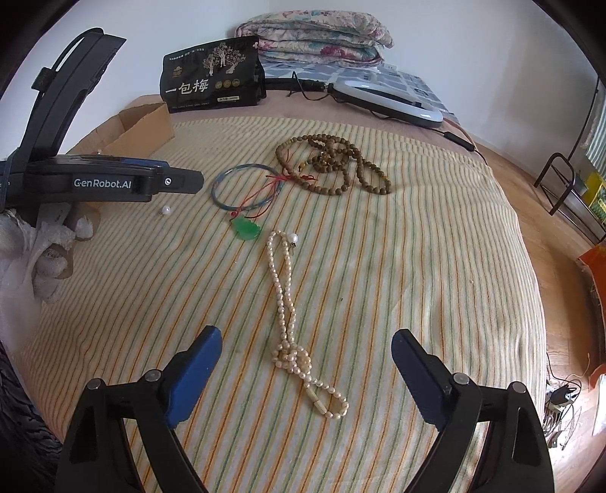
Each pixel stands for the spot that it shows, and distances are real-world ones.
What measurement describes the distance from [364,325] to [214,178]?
0.205m

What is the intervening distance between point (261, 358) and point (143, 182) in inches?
4.94

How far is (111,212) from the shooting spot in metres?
0.200

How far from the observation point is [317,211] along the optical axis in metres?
0.202

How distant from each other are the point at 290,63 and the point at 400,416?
1233 millimetres

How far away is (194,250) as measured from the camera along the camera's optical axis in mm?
177

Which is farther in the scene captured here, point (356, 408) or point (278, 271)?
point (278, 271)

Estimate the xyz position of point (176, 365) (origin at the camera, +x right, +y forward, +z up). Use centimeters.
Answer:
(-4.7, 7.1, -3.8)

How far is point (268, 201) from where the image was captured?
0.680 ft

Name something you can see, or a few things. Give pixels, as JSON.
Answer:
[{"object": "pearl necklace", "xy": [287, 303]}]

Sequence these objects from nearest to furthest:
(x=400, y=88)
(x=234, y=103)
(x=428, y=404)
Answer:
(x=428, y=404) < (x=234, y=103) < (x=400, y=88)

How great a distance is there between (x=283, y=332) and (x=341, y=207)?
122 mm

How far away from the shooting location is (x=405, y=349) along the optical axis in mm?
88

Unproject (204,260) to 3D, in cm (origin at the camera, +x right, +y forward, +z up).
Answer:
(-7.9, 17.2, 0.2)

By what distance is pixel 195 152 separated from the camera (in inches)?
10.26

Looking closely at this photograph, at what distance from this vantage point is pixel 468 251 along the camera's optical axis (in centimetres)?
18.8

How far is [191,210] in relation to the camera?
200 mm

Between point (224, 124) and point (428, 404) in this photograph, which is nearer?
point (428, 404)
